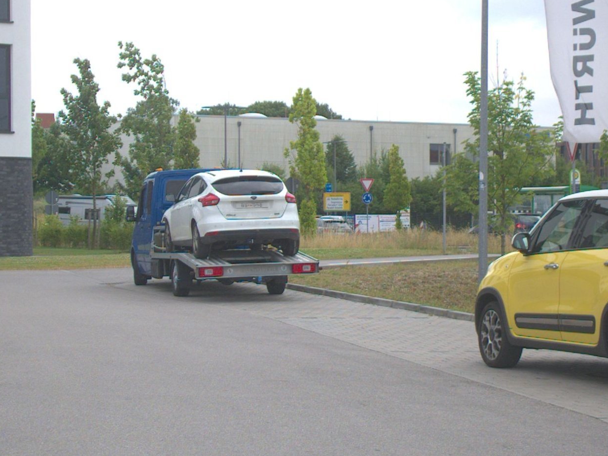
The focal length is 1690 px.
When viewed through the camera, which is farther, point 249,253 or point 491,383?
point 249,253

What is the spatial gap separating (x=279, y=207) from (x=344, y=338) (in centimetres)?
857

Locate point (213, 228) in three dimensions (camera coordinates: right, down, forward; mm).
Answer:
(-1483, 14, 27815)

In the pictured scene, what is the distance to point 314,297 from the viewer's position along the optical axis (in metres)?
28.6

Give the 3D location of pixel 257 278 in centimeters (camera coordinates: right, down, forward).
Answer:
(-77, 82, 2762)

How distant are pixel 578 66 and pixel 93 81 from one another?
31120 millimetres

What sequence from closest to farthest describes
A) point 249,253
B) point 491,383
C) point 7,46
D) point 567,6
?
point 491,383, point 249,253, point 567,6, point 7,46

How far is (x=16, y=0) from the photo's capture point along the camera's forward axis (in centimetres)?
4880

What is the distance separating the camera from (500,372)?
1561 cm

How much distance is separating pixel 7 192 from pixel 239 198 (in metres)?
22.1

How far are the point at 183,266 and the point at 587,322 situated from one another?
55.7 feet

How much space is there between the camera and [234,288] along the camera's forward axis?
90.2ft

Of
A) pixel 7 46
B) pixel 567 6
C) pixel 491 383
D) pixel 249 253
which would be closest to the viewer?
pixel 491 383

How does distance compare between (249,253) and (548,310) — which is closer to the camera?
(548,310)

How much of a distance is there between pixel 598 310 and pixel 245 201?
550 inches

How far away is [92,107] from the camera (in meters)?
58.5

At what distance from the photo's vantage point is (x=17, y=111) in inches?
1930

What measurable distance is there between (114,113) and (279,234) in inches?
1241

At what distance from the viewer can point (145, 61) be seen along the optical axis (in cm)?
5291

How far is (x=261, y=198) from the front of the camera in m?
27.7

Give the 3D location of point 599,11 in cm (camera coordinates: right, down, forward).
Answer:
(529, -385, 3041)

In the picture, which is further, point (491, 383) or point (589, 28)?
point (589, 28)

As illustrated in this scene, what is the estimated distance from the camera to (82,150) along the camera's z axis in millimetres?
58130
